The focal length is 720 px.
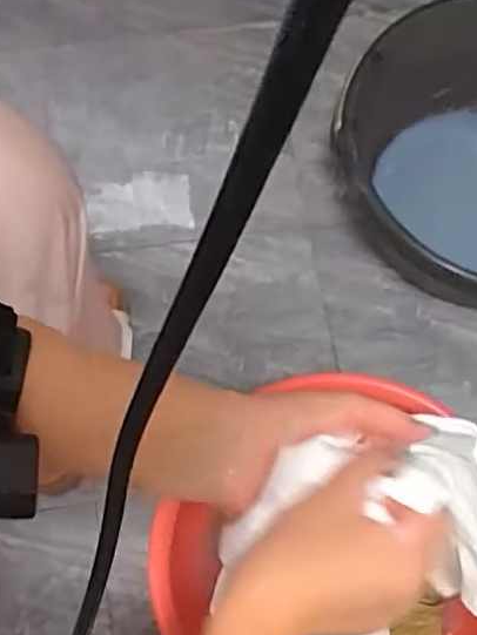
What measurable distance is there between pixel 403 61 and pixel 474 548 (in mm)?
740

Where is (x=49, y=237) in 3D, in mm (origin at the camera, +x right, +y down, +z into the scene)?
(-100, -39, 402)

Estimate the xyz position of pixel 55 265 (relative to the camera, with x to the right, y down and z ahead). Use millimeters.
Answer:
(-100, -24, 411)

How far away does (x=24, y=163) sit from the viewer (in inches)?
15.29

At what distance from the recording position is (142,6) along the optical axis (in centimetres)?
111.7

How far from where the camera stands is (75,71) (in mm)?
1169

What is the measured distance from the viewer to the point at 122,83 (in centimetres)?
107.8

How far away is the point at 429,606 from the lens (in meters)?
0.73

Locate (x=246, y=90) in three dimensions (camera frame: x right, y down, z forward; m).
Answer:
(0.014, -0.325, 1.159)

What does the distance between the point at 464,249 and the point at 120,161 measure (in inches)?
18.98

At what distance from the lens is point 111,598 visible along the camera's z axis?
0.79m

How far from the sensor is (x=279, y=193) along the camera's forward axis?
1.08 metres

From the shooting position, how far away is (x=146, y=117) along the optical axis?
3.421ft

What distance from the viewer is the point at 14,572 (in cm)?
79.1

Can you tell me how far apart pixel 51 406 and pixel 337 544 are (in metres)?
0.15
